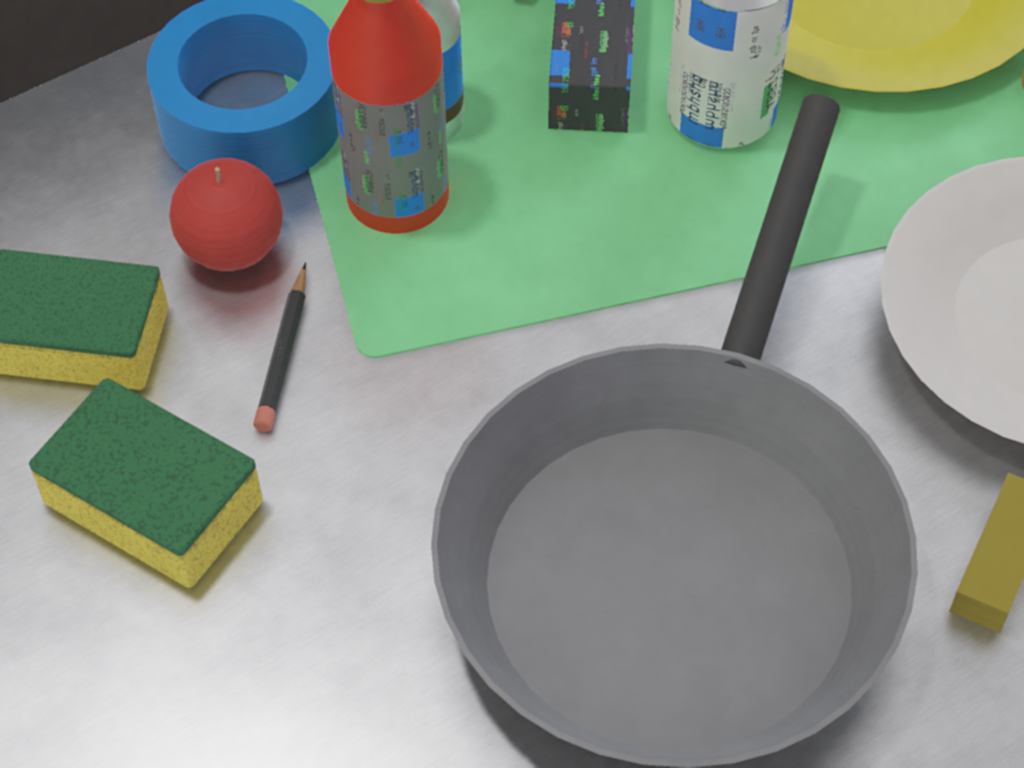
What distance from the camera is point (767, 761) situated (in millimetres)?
977

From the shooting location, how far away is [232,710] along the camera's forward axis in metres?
0.99

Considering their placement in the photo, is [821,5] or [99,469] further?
[821,5]

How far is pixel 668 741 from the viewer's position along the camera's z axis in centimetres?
97.9

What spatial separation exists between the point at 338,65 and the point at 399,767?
14.42 inches

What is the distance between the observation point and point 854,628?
100.7 centimetres

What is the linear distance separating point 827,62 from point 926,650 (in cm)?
38.8

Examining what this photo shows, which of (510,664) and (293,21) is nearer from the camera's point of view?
(510,664)

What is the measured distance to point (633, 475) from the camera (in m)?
1.06

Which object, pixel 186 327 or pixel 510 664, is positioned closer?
pixel 510 664

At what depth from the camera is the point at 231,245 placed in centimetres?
111.0

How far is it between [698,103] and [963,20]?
0.655 ft

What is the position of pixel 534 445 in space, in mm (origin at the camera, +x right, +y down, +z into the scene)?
(12, 32, 1060)

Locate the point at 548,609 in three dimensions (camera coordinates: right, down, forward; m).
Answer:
(0.019, 0.114, 1.020)

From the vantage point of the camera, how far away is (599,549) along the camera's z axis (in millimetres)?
1040

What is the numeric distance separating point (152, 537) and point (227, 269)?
7.42 inches

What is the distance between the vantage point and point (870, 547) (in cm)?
102.0
